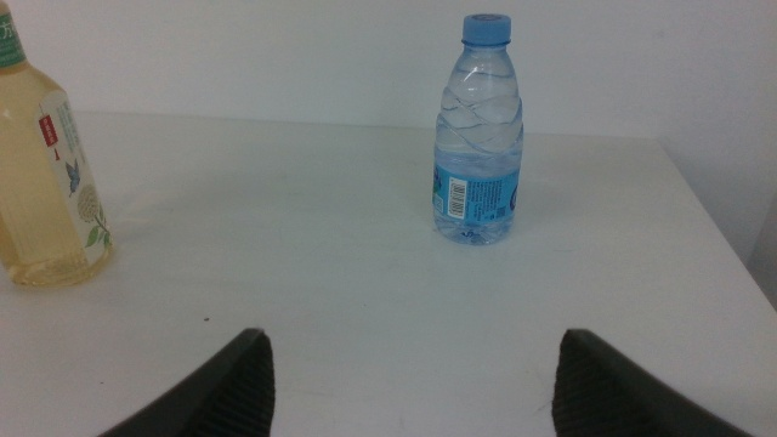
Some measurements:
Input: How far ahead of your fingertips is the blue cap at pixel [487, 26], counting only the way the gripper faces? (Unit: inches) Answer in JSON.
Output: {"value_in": 10.6}
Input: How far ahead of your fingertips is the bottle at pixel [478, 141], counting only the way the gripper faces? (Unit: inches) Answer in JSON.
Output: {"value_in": 10.8}
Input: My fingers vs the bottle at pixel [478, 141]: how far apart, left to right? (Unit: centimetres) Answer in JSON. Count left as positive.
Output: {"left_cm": -5.5}
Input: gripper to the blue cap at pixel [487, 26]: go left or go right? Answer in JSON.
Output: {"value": "right"}
